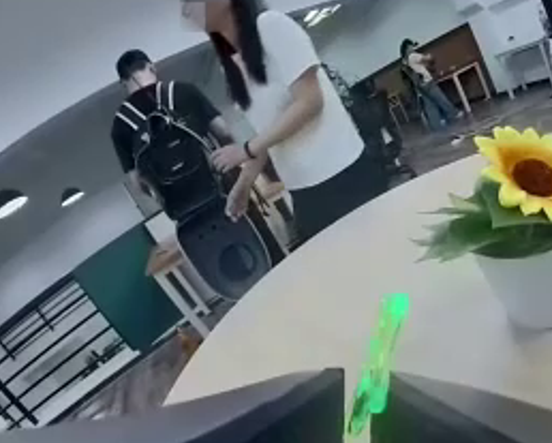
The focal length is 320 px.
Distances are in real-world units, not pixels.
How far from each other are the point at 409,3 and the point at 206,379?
17.296 feet

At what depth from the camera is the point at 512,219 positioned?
0.492ft

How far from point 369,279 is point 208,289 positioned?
8.099 ft

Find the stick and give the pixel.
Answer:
[375,362]

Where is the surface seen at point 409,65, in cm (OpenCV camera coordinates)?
(181.0, -225.9, 402.7)

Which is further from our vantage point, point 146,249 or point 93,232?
point 93,232

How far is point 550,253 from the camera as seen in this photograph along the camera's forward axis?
162 millimetres

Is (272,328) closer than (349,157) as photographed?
Yes

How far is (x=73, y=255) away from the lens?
5989mm

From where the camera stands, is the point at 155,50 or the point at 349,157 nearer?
the point at 349,157

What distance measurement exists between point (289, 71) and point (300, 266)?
1.692 ft

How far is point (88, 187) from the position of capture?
552.3cm

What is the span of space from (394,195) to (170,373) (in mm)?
2135

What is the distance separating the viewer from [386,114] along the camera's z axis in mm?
2759

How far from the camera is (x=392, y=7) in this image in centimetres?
409.5

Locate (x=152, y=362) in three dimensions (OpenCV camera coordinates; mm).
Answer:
(-1016, 1110, 2536)

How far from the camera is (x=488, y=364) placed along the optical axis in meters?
0.219

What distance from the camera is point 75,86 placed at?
7.934ft
